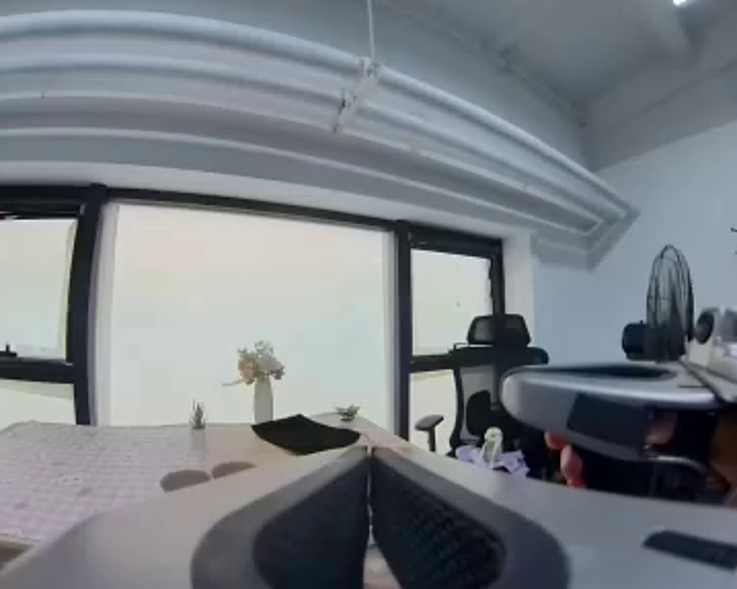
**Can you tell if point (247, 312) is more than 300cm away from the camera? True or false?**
false

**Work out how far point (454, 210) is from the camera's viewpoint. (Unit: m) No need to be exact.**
Roughly 1.80m from the viewpoint.

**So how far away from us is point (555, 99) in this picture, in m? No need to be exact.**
I'd estimate 2.43m.

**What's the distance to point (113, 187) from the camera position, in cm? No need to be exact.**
I'd estimate 126cm.

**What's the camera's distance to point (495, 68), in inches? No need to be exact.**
It's roughly 82in from the lens.

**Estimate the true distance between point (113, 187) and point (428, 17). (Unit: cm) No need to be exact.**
Close to 235cm.

